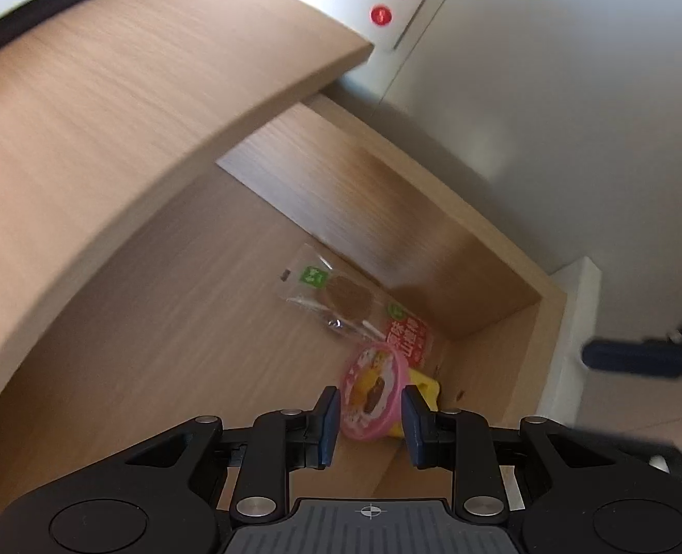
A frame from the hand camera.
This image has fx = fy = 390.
Question: Give the depth of the spot at 112,537 relative to the camera.
A: 9.7 centimetres
B: 21.1 centimetres
C: 4.5 centimetres
D: 2.1 centimetres
Answer: C

Question: So which is further, the spot at 290,262 or the spot at 543,127?
A: the spot at 543,127
B: the spot at 290,262
Answer: B

Question: Depth reading at the spot at 78,135?
A: 11.0 centimetres
B: 5.6 centimetres
C: 42.6 centimetres
D: 21.6 centimetres
Answer: A

Question: Please estimate how far the spot at 543,127 lies from the spot at 461,29.
A: 6.3 centimetres
B: 3.1 centimetres
C: 13.0 centimetres
D: 1.5 centimetres
Answer: A

Question: How far is the spot at 588,460 from where the picture was taken?
A: 9.6 centimetres
B: 6.5 centimetres
C: 14.2 centimetres
D: 4.4 centimetres
Answer: B

Question: Say how far the spot at 546,21 is from the spot at 78,135.
A: 40.5 centimetres
B: 19.1 centimetres
Answer: B

Question: Any idea how far the spot at 588,460 is from the spot at 112,537?
A: 6.2 centimetres
B: 9.5 centimetres
Answer: B

Question: Which is the more distant of the spot at 461,29 and the spot at 546,21?
A: the spot at 546,21
B: the spot at 461,29
Answer: B

